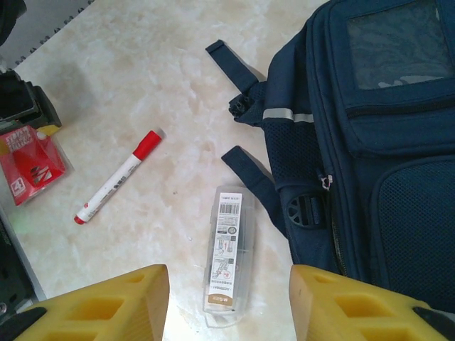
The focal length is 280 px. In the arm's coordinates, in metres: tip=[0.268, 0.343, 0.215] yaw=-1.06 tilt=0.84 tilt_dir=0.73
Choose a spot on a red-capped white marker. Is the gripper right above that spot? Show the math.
Red-capped white marker: at (117, 186)
Spot straight below the gripper: (275, 279)
Gap right in the image ≈ -0.187 m
Gap up in the image ≈ 0.110 m
Image right, in the arm's axes = (cos(yaw), sin(yaw)) = (cos(-1.06), sin(-1.06)) = (0.489, -0.872)
Image up, in the arm's axes = (-sin(yaw), cos(yaw)) = (0.872, 0.489)
Move = gap right · image right + gap up · image up = -0.187 · (0.489, -0.872) + 0.110 · (0.872, 0.489) = (0.004, 0.217) m
Target = tip + move = (0.268, 0.343) + (0.004, 0.217) = (0.272, 0.560) m
Distance to move = √(0.004² + 0.217²) = 0.217 m
Lined up (within 0.02 m)? 0.217 ≥ 0.02, so no
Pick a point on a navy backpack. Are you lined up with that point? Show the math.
Navy backpack: at (384, 142)
Spot straight below the gripper: (275, 279)
Gap right in the image ≈ 0.100 m
Gap up in the image ≈ 0.103 m
Image right, in the arm's axes = (cos(yaw), sin(yaw)) = (cos(-1.06), sin(-1.06)) = (0.489, -0.872)
Image up, in the arm's axes = (-sin(yaw), cos(yaw)) = (0.872, 0.489)
Move = gap right · image right + gap up · image up = 0.100 · (0.489, -0.872) + 0.103 · (0.872, 0.489) = (0.139, -0.037) m
Target = tip + move = (0.268, 0.343) + (0.139, -0.037) = (0.407, 0.306) m
Distance to move = √(0.139² + (-0.037)²) = 0.144 m
Lined up (within 0.02 m)? 0.144 ≥ 0.02, so no
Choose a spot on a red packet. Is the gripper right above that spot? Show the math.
Red packet: at (32, 167)
Spot straight below the gripper: (275, 279)
Gap right in the image ≈ -0.317 m
Gap up in the image ≈ 0.143 m
Image right, in the arm's axes = (cos(yaw), sin(yaw)) = (cos(-1.06), sin(-1.06)) = (0.489, -0.872)
Image up, in the arm's axes = (-sin(yaw), cos(yaw)) = (0.872, 0.489)
Move = gap right · image right + gap up · image up = -0.317 · (0.489, -0.872) + 0.143 · (0.872, 0.489) = (-0.030, 0.346) m
Target = tip + move = (0.268, 0.343) + (-0.030, 0.346) = (0.238, 0.689) m
Distance to move = √((-0.030)² + 0.346²) = 0.347 m
Lined up (within 0.02 m)? 0.347 ≥ 0.02, so no
